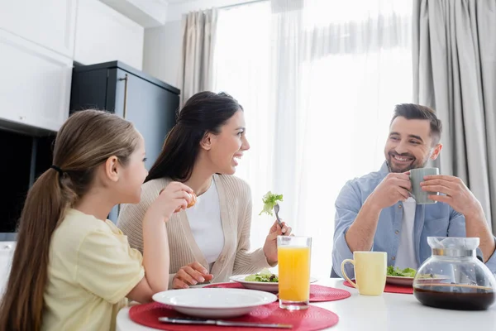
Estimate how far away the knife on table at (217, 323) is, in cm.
72.8
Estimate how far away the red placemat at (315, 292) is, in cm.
108.0
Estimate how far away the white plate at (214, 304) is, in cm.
85.0
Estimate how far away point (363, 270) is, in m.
1.081
